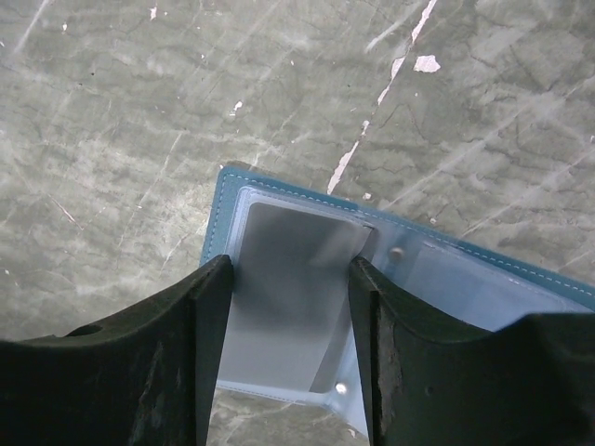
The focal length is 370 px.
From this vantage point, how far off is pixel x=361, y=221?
About 14.9 cm.

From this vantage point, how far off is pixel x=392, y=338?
About 8.2 cm.

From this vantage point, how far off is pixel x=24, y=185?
About 16.8 cm.

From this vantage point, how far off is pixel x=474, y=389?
About 5.0 cm.

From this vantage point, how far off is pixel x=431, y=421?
About 6.5 cm.

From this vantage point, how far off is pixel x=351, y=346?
About 16.8 cm.

